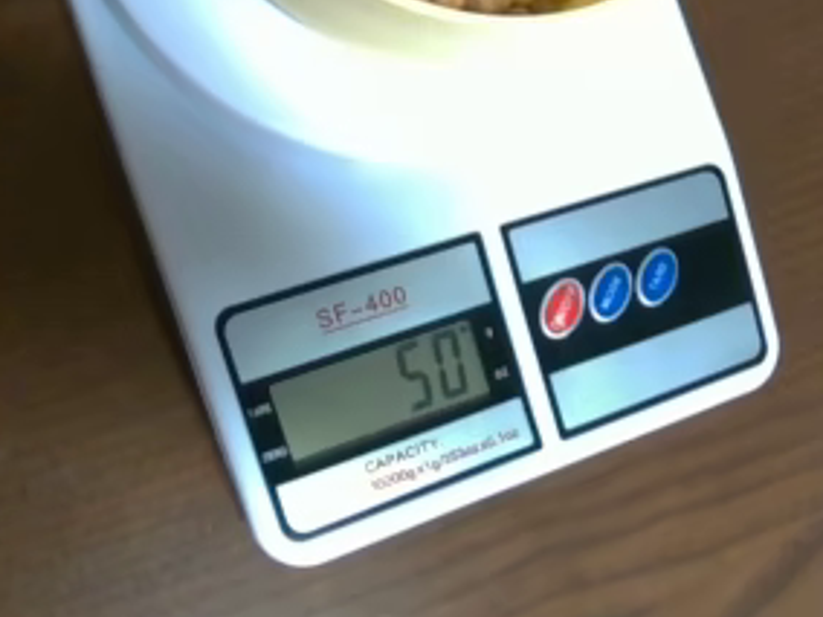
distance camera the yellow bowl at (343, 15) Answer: 7.0 in
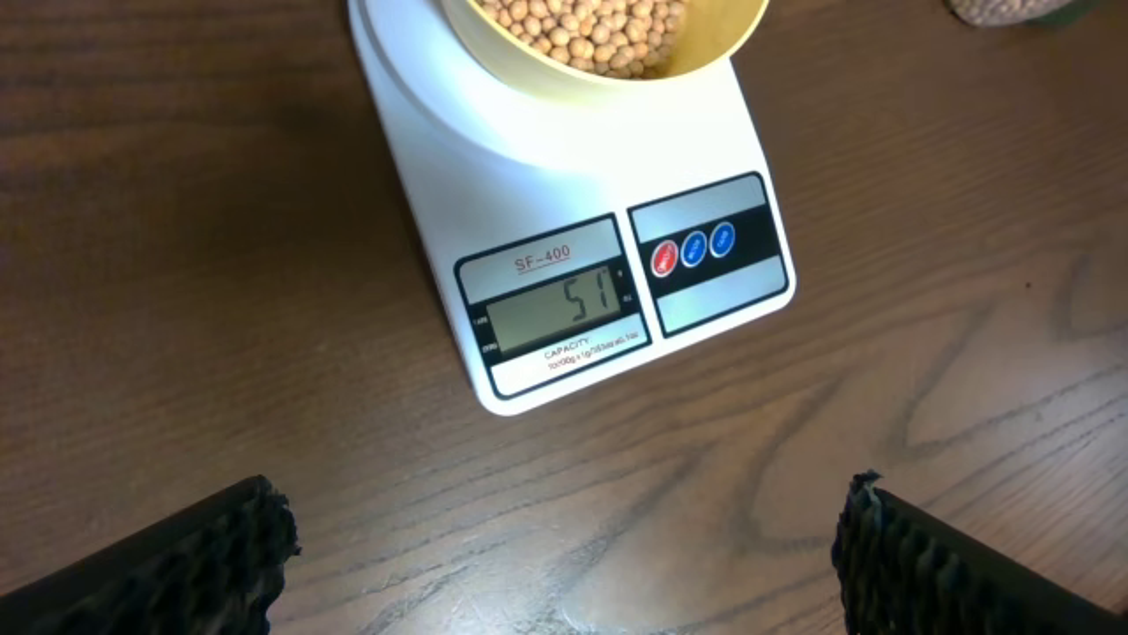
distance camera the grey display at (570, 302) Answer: 8.8 in
